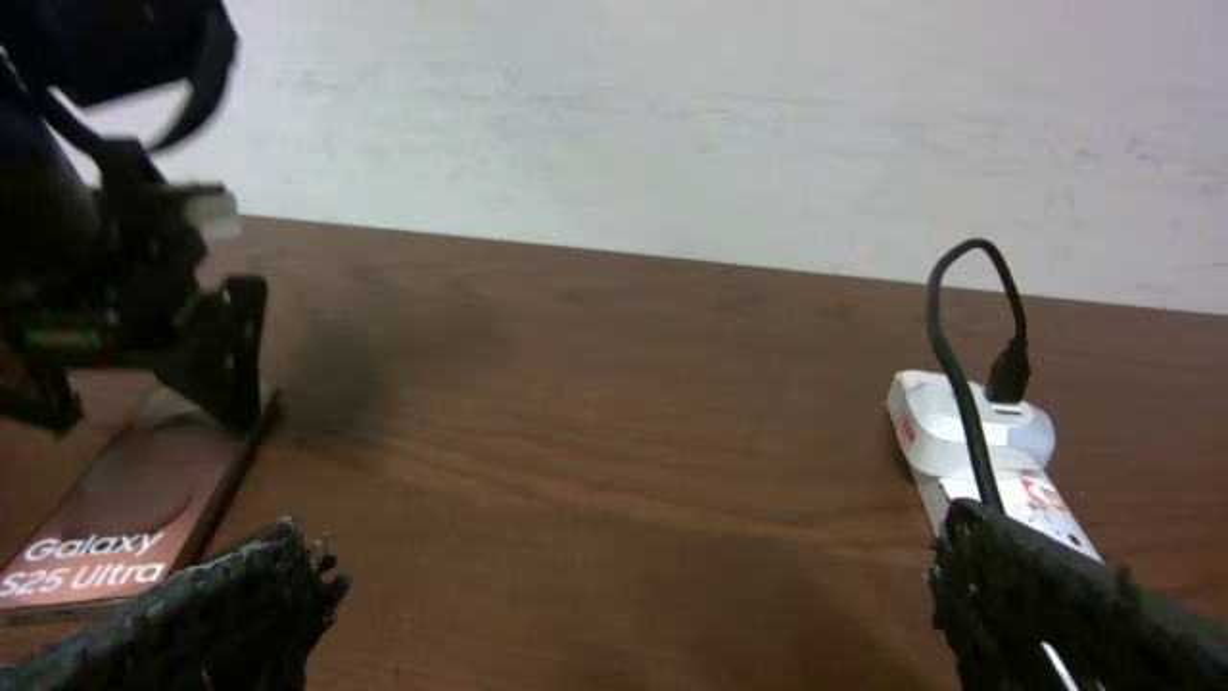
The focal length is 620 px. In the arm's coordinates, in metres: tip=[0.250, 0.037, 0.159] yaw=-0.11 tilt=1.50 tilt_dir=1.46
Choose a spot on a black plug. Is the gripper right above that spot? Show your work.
Black plug: at (1012, 367)
Spot straight below the gripper: below the picture
Error right in the picture ≈ 0.216 m
Error up in the picture ≈ 0.218 m
Picture right, in the arm's axes = (cos(yaw), sin(yaw)) = (cos(-0.11), sin(-0.11)) = (0.994, -0.110)
Picture up, in the arm's axes = (-sin(yaw), cos(yaw)) = (0.110, 0.994)
Move = error right × picture right + error up × picture up = 0.216 × (0.994, -0.110) + 0.218 × (0.110, 0.994) = (0.239, 0.193) m
Target = tip + move = (0.250, 0.037) + (0.239, 0.193) = (0.489, 0.230) m
Distance to move = √(0.239² + 0.193²) = 0.307 m
Lined up (within 0.02 m)? 0.307 ≥ 0.02, so no
